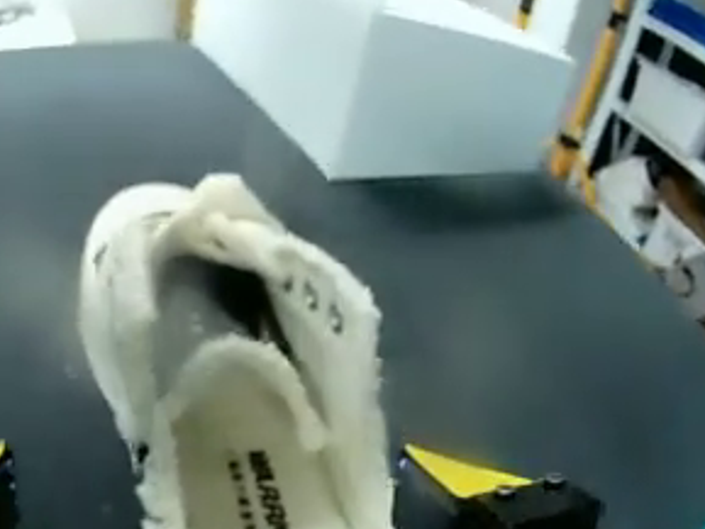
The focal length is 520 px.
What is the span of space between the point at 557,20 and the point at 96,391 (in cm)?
225.9

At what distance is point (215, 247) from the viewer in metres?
0.20

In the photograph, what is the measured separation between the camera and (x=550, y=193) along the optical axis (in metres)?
0.55

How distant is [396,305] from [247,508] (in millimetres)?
183

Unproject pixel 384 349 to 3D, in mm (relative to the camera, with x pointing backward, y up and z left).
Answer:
(-291, -48, -19)

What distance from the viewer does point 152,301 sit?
136 millimetres

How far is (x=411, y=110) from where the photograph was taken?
42.0cm

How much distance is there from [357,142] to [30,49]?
0.45 m

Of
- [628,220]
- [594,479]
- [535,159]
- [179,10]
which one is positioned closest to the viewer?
[594,479]

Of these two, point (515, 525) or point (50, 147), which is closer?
point (515, 525)

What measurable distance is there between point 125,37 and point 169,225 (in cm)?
138.6

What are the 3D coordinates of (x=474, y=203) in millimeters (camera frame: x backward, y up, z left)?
(-470, 55, -115)

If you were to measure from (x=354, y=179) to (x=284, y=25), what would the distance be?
158mm

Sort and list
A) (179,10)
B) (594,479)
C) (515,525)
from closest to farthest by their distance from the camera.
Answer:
(515,525) → (594,479) → (179,10)

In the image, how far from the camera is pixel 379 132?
0.42 metres

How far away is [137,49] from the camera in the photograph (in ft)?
1.90

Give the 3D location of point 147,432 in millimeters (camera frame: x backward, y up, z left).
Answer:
(-126, -46, 53)

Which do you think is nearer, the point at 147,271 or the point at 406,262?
the point at 147,271

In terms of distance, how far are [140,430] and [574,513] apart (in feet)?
0.36

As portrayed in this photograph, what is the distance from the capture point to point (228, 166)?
0.40m

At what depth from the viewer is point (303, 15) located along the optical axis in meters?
0.41

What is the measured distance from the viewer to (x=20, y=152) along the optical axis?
13.46 inches

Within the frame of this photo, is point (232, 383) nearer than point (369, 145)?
Yes
